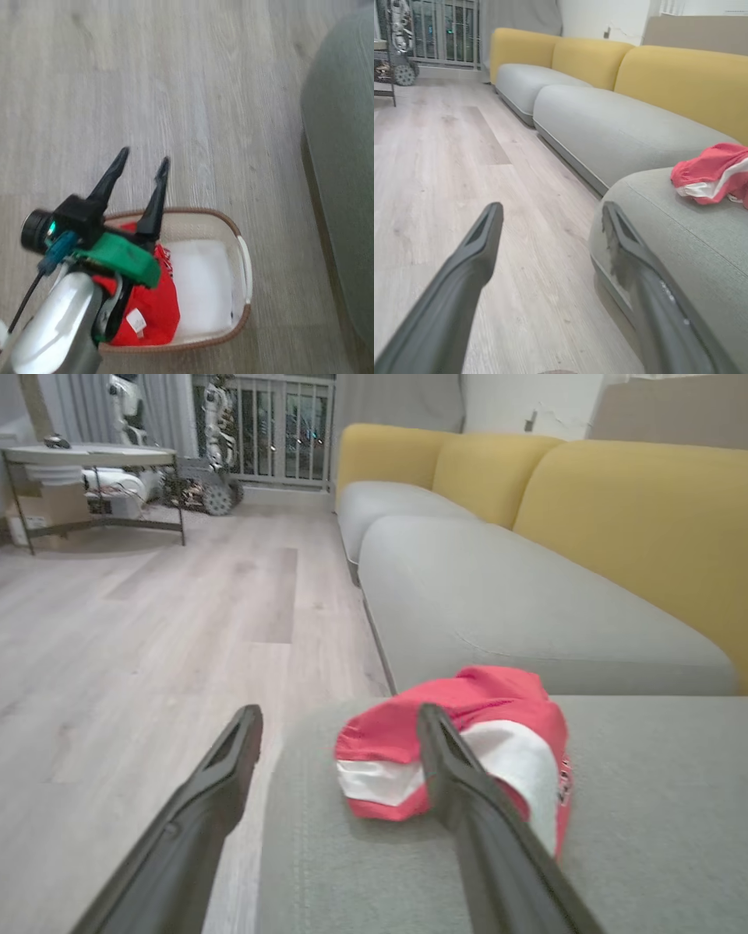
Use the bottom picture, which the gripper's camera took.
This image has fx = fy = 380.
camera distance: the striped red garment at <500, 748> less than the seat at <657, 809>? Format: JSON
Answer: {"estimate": true}
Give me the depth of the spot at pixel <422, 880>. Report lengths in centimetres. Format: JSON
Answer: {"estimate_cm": 28.5}
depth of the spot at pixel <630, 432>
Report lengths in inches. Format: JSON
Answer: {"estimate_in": 56.7}
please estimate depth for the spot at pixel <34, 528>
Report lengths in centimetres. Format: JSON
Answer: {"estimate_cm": 177.8}
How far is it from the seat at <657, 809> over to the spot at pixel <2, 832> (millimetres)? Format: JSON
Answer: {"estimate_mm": 942}
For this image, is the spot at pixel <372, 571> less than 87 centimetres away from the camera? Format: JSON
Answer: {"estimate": false}
